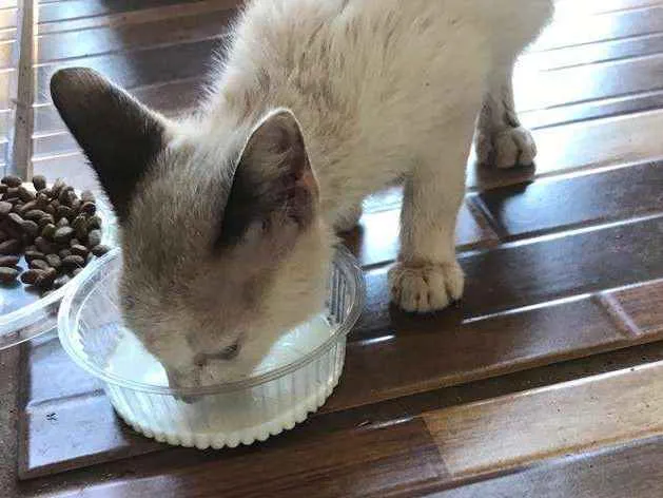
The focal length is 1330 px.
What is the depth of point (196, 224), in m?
0.46
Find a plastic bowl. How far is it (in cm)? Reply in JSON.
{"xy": [208, 401], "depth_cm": 51.0}
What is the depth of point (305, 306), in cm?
50.4
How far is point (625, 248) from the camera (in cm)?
60.1
